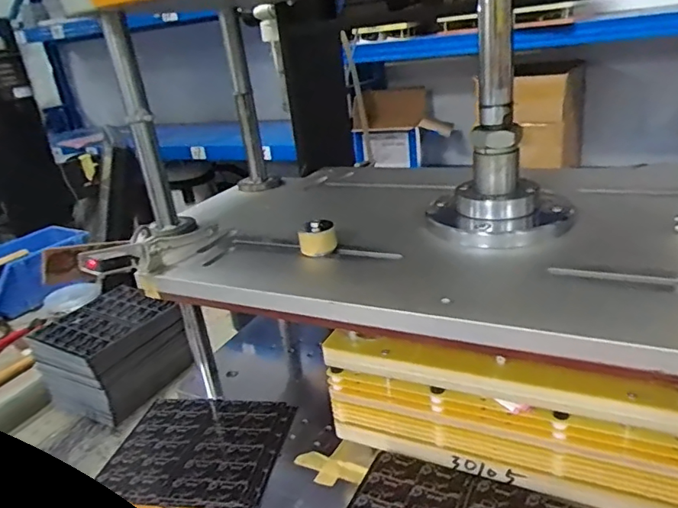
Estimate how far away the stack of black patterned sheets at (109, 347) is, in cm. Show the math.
Endpoints: (48, 390), (181, 316)
Actual size ≈ 22.8 cm
Size in pixels = √((181 − 48)² + (390 − 316)²) = 152 px
Focal length ≈ 530 px
Depth = focal length × actual size ÷ size in pixels = 530 × 22.8 ÷ 152 = 79.5 cm
